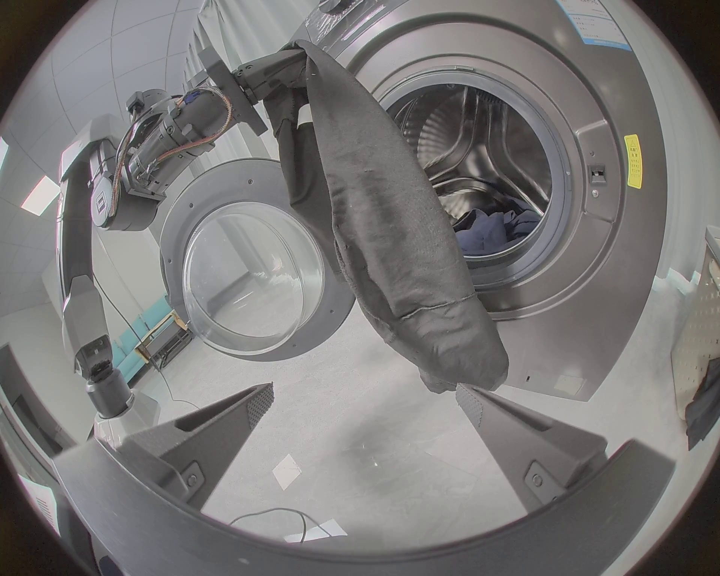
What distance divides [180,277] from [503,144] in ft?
2.492

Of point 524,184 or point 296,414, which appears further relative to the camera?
point 296,414

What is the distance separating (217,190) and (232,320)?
0.903ft

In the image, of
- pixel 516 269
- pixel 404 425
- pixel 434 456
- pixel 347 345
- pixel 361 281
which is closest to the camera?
pixel 361 281

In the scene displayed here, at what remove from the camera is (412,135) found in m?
0.444

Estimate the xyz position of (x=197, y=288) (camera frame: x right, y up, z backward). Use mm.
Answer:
(-342, -1, -336)

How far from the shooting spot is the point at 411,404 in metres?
0.463

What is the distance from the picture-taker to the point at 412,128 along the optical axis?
427 millimetres

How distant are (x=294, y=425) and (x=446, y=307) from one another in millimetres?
627

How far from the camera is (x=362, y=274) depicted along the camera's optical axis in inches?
7.61

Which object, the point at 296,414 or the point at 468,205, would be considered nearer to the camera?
the point at 468,205

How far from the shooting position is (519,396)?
1.110 feet

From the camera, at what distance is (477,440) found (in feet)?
1.026

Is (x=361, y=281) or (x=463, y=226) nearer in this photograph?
(x=361, y=281)

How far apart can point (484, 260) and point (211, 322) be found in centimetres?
58.3

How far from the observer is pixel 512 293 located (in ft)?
0.852

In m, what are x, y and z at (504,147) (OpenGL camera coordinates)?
(0.327, 0.318, -0.316)

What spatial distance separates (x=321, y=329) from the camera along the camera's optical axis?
1.446 feet

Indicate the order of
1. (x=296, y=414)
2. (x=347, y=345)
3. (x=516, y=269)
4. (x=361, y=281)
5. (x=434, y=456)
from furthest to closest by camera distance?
(x=347, y=345), (x=296, y=414), (x=434, y=456), (x=516, y=269), (x=361, y=281)

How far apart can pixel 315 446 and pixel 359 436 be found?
0.139 metres

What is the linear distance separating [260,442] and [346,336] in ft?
1.753

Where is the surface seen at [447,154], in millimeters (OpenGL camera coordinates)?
(227, 346, -420)

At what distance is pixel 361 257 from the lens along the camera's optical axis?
0.191 metres
